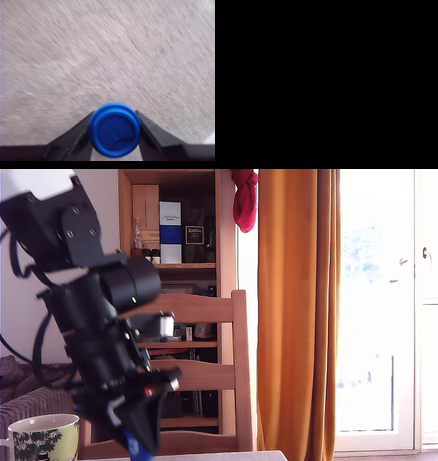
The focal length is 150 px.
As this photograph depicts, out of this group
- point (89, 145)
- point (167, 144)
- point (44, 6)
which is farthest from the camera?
point (44, 6)

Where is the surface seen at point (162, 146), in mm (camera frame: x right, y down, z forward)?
(26, 33, 75)

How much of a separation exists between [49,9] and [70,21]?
0.02 m

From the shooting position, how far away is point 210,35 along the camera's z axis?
182 mm

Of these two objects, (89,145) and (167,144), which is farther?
(89,145)

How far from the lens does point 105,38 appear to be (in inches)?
6.43

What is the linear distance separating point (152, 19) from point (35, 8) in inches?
4.82

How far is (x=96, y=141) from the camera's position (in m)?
0.10

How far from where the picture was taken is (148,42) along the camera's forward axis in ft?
0.56

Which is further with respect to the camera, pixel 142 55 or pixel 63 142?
pixel 142 55

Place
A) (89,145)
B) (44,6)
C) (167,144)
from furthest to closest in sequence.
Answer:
(44,6) > (89,145) > (167,144)

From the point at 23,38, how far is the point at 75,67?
0.06 m

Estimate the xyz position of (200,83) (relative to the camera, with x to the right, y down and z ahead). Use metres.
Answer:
(0.111, 0.005, 0.185)

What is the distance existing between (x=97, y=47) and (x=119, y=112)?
8.9cm

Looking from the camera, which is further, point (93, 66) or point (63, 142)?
point (93, 66)

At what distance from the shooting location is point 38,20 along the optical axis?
0.497ft

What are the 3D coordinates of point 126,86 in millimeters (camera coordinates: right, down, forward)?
(20, 7, 171)

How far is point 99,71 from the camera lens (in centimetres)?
16.5

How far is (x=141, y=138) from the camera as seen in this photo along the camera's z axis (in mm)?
106

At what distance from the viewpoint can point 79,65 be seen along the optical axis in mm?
162

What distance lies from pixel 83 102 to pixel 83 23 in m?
0.08

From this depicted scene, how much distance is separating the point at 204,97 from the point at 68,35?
0.576 ft

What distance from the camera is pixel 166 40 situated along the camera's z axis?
17.4 cm
